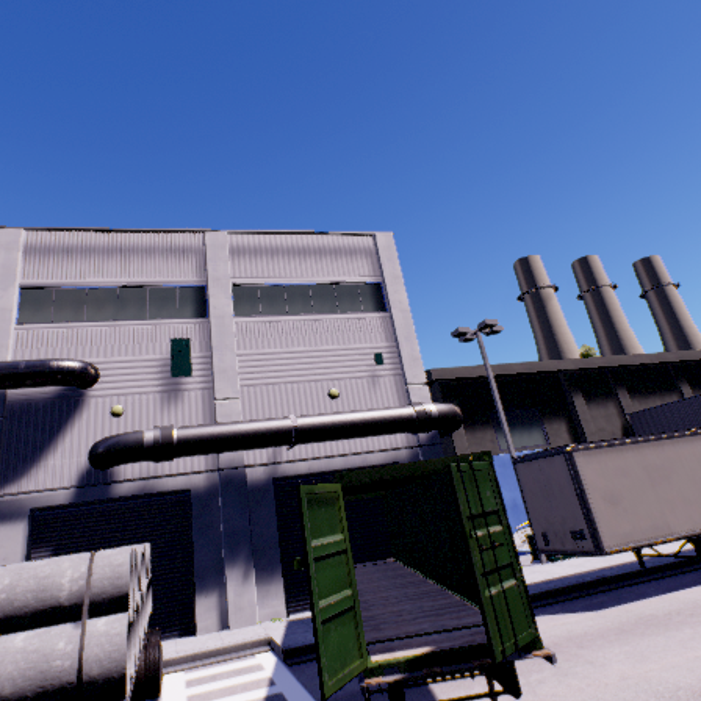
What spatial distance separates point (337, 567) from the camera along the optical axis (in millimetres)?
5923

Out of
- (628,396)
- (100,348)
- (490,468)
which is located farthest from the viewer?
(628,396)

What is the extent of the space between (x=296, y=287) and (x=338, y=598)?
17213 mm

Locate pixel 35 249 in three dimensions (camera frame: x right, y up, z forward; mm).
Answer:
(-12540, 4017, 18584)

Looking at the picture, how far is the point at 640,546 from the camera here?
14.7m

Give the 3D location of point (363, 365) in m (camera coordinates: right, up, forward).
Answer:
(0.45, -0.52, 21.55)

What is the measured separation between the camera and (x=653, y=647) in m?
10.8

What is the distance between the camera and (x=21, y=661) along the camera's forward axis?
569cm

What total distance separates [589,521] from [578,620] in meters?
2.42

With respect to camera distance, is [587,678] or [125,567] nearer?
[125,567]

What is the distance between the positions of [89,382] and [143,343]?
238cm

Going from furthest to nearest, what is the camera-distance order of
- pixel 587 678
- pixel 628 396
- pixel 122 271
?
pixel 628 396 → pixel 122 271 → pixel 587 678

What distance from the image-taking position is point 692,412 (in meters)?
33.5

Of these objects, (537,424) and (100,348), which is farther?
(537,424)

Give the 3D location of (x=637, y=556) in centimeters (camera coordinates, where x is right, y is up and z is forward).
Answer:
(900, -639, 1748)

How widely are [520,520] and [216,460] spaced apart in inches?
868

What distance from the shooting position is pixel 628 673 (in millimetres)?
9652

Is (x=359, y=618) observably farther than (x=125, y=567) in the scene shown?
No

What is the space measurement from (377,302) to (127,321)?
424 inches

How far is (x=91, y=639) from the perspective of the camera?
600 centimetres

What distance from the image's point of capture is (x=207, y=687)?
1203cm

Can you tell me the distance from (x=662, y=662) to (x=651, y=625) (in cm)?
263

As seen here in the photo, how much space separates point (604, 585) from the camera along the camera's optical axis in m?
16.7
